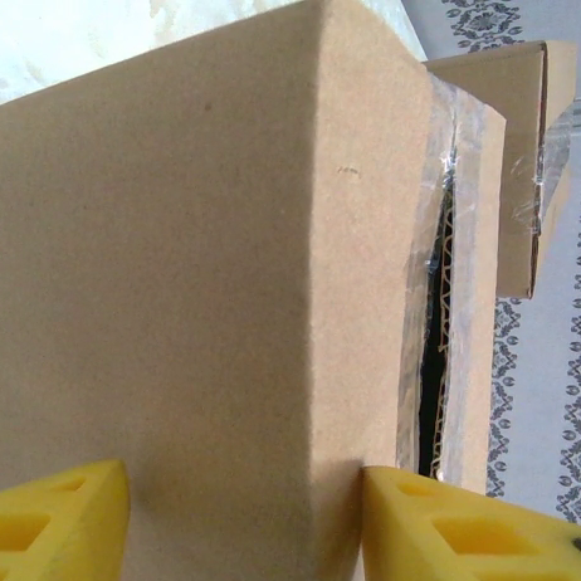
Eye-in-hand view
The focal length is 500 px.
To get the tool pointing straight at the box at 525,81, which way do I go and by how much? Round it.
6 inches right; 3 inches up
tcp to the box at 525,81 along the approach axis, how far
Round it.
about 8 inches
